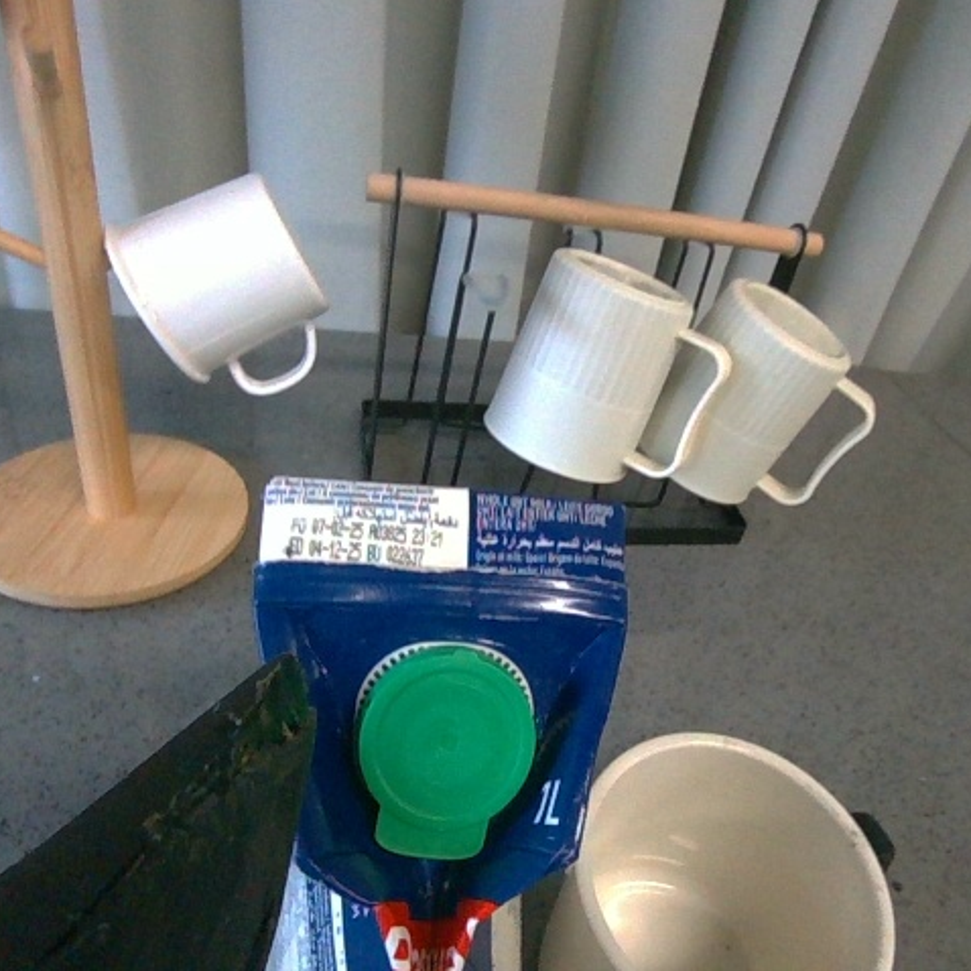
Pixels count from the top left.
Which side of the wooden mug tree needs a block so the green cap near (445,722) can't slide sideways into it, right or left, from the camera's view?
Right.

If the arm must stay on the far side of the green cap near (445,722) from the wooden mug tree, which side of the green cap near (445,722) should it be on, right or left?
Right.

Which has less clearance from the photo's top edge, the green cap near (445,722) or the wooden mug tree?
The wooden mug tree.

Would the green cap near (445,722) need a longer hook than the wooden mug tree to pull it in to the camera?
No.

